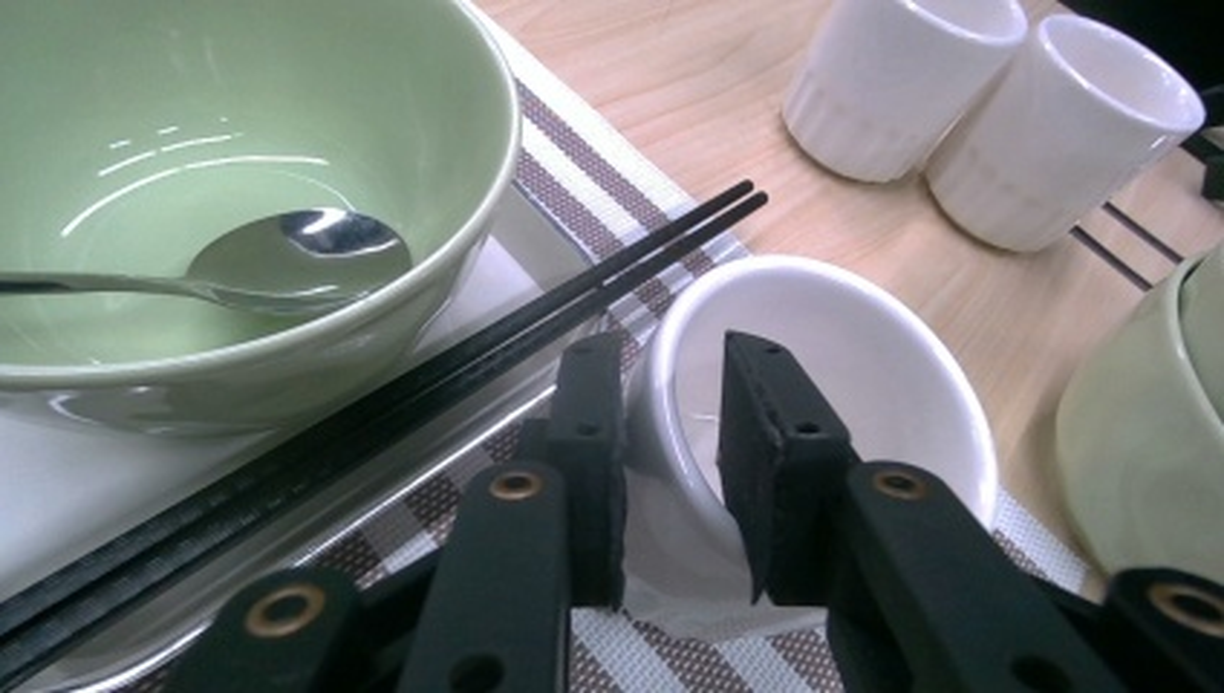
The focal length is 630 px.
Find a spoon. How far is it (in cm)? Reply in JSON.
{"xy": [295, 264], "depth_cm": 14.4}
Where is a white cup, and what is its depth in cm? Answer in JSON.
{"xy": [1089, 108], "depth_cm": 20.3}
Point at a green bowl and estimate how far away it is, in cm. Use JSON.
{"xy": [209, 114], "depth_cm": 15.7}
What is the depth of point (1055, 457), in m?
0.190
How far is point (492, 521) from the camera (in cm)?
6.5
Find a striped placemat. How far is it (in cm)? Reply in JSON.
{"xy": [587, 180], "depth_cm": 21.8}
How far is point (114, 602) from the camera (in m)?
0.110
